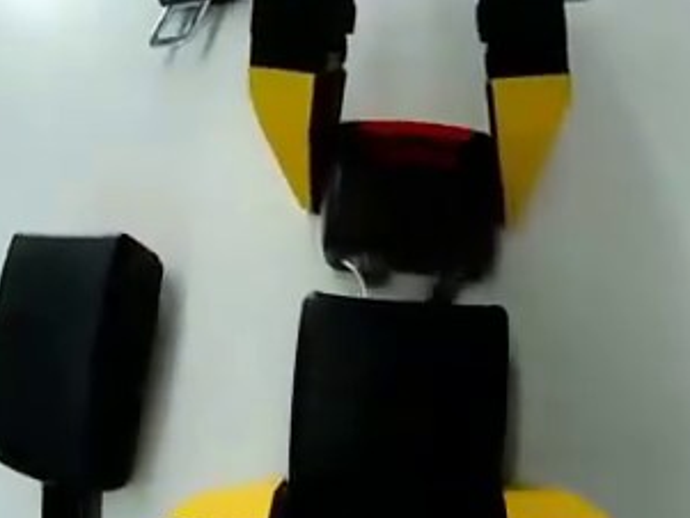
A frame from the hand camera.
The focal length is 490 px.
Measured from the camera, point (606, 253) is 14.5 cm away.
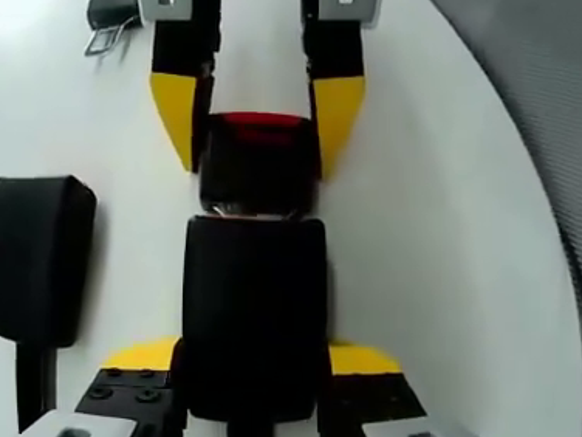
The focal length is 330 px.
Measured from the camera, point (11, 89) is 15.6 cm away.
